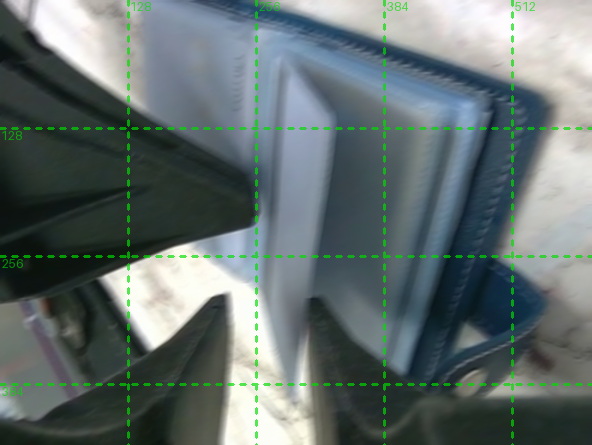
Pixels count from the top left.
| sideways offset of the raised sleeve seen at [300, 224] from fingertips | 9 millimeters right |
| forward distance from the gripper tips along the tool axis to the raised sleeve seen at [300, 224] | 17 millimeters |
